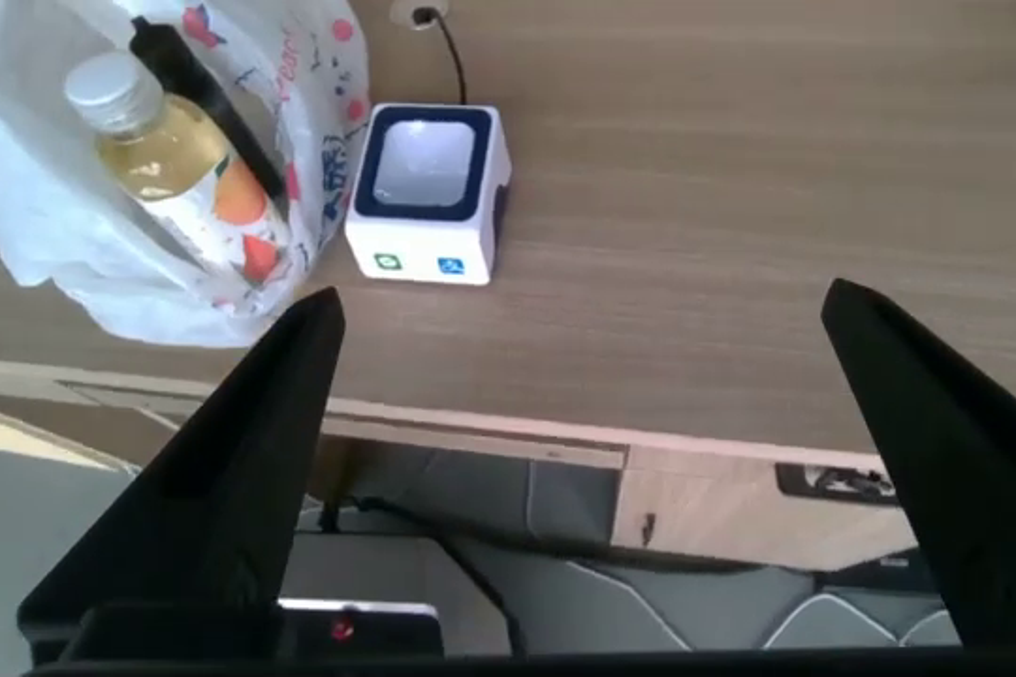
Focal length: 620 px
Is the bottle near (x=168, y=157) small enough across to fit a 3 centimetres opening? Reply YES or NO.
NO

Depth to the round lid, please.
29.8 centimetres

